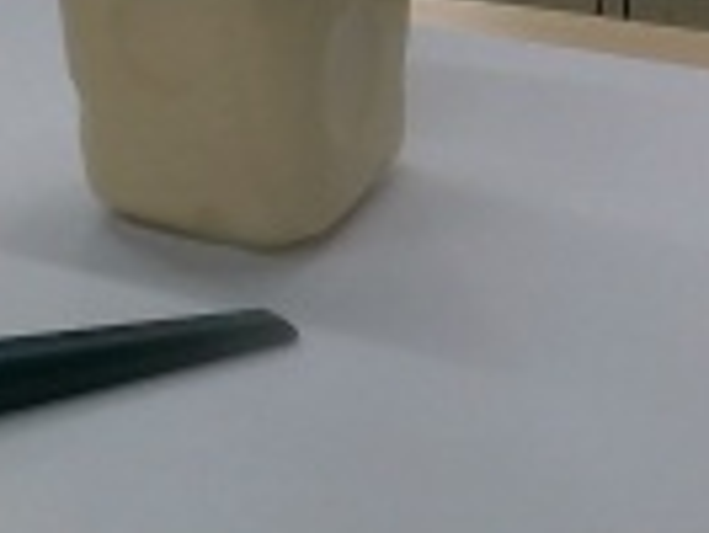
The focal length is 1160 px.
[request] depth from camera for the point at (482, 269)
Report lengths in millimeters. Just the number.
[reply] 323
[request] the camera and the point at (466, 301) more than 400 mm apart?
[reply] no
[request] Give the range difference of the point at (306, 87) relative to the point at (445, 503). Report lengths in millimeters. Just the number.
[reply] 62
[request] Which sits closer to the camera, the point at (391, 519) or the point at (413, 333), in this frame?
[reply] point at (391, 519)
